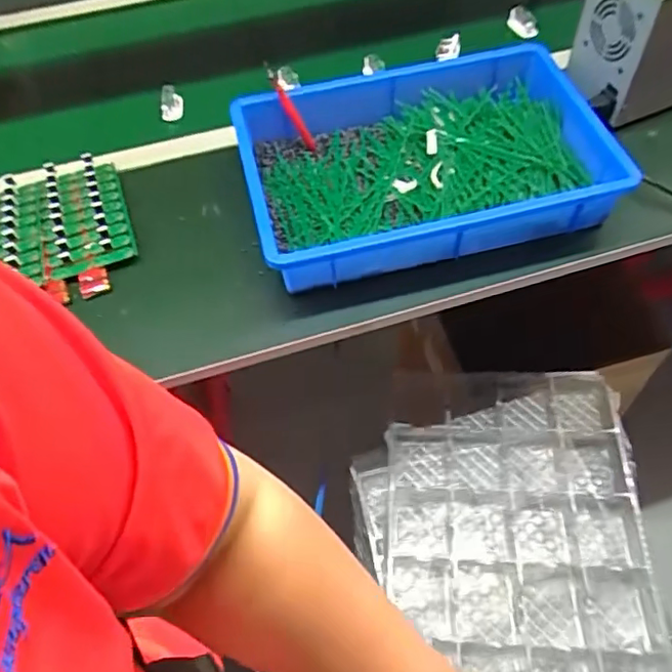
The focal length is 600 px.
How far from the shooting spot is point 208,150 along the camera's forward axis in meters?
0.856

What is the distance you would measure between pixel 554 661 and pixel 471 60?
0.756 m

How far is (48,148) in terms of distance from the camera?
40.24 inches

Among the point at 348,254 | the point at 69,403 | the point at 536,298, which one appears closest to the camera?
the point at 69,403

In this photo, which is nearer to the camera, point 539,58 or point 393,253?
point 393,253

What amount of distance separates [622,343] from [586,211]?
0.621m

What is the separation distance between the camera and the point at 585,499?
2.482 ft

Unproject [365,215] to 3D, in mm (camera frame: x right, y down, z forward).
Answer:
(37, -151, 753)

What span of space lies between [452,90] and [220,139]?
13.01 inches

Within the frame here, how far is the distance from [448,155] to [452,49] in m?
0.312

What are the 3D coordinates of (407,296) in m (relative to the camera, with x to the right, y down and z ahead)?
(0.084, -0.046, 0.701)

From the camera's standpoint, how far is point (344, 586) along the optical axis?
13.36 inches

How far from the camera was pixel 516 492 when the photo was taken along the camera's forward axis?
0.757 m

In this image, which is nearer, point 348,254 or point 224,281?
point 348,254

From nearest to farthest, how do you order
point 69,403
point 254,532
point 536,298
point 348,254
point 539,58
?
point 69,403 → point 254,532 → point 348,254 → point 539,58 → point 536,298

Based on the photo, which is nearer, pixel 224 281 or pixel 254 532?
pixel 254 532

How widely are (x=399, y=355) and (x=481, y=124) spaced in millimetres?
403

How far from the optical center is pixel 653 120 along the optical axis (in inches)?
32.86

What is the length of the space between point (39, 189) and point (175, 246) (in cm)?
19.5

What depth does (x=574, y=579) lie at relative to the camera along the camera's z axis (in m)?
0.705

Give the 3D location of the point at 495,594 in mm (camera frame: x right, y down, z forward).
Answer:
(189, 307, 700)

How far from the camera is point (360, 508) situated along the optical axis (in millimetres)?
828

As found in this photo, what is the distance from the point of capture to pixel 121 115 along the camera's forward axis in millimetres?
949
